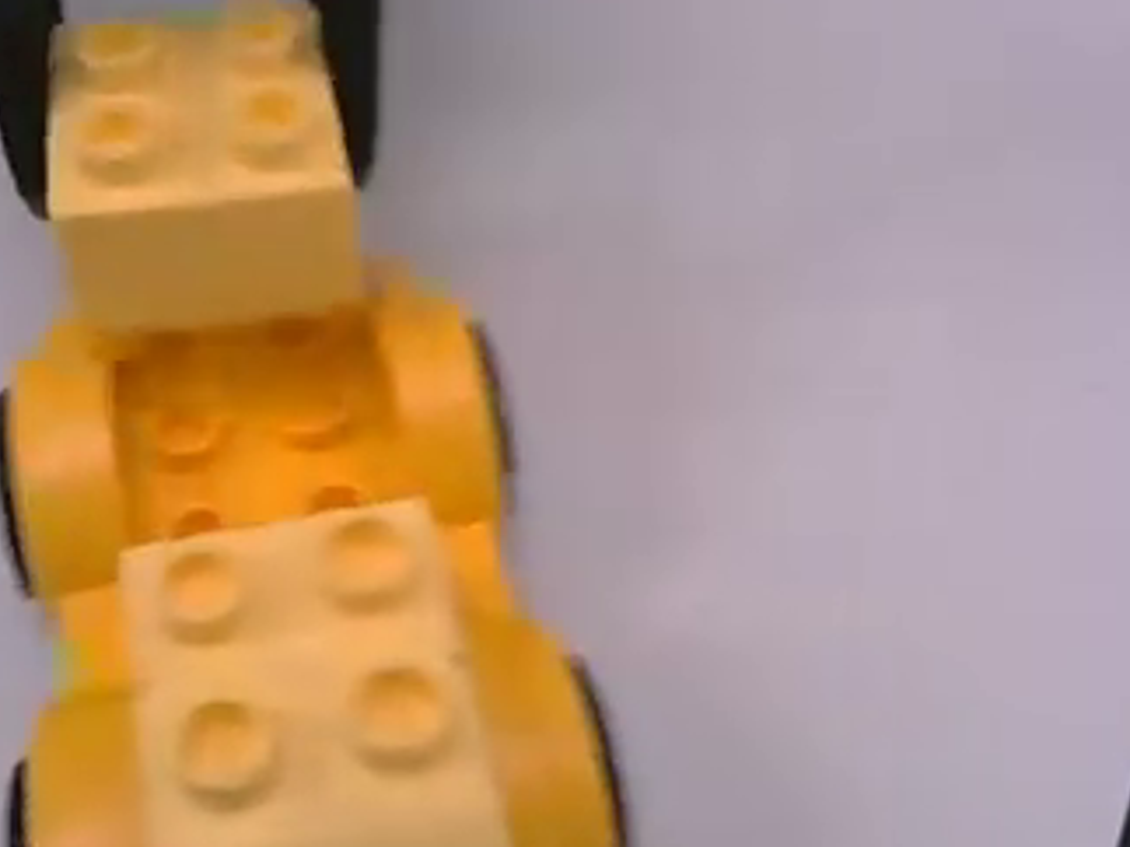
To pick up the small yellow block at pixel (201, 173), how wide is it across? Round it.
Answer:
0.03 meters
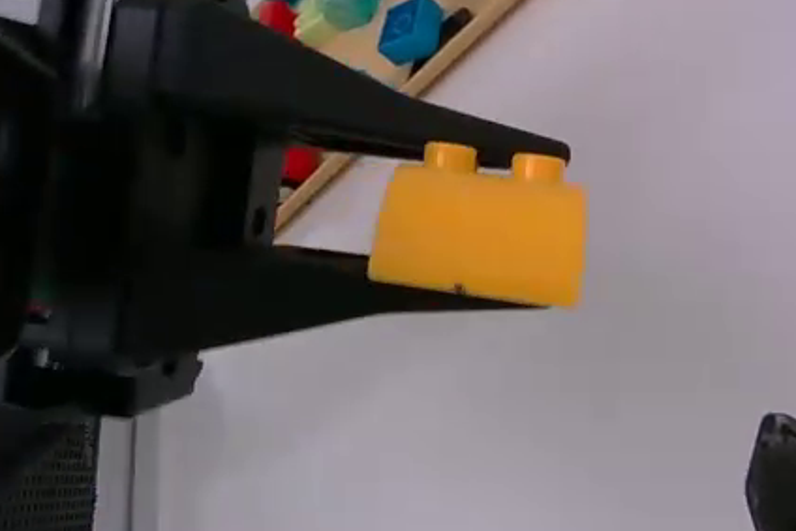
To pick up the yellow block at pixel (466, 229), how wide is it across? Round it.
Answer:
0.02 meters
